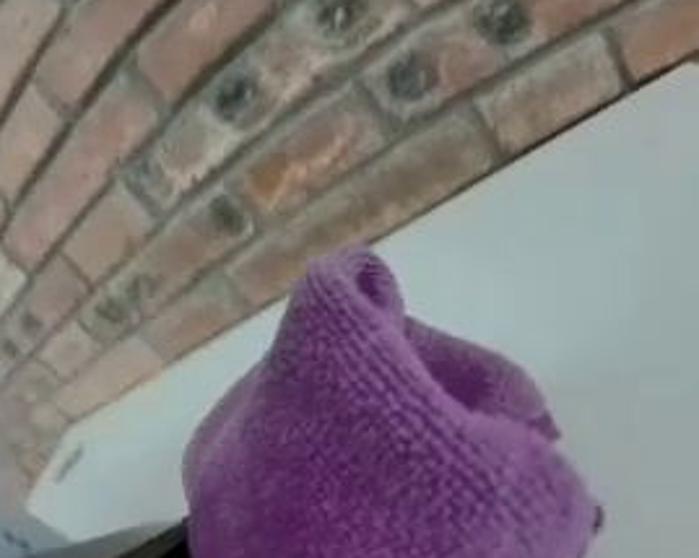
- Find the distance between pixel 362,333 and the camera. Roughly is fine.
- About 3 inches.
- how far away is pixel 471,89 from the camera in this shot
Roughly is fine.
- About 11 inches.
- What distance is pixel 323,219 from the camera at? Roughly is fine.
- About 13 inches.
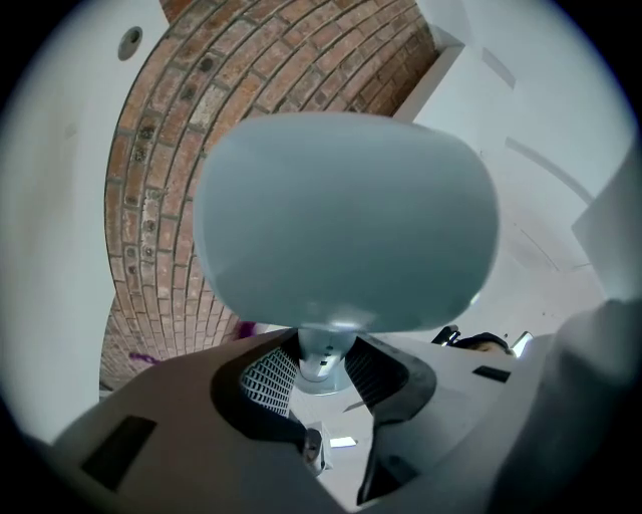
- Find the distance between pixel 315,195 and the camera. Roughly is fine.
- About 2 inches.
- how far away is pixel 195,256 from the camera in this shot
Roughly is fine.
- About 17 inches.
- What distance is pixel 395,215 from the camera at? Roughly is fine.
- About 2 inches.
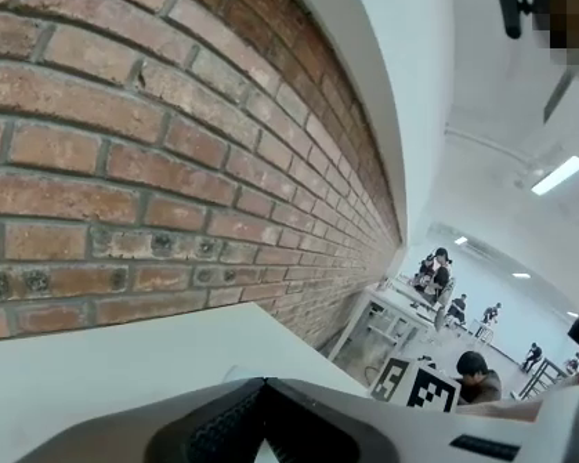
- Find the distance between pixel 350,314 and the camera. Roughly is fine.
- About 91 inches.
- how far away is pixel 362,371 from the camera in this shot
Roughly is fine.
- About 73 inches.
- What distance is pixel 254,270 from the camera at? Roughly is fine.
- About 22 inches.
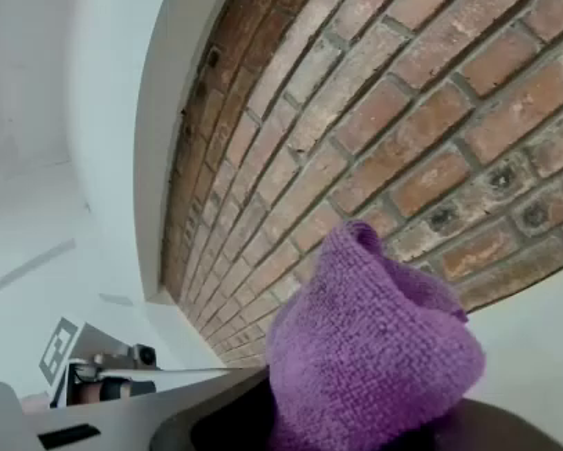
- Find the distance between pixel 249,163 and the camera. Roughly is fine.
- About 17 inches.
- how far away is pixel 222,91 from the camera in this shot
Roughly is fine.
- About 16 inches.
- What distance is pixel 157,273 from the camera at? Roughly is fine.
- About 40 inches.
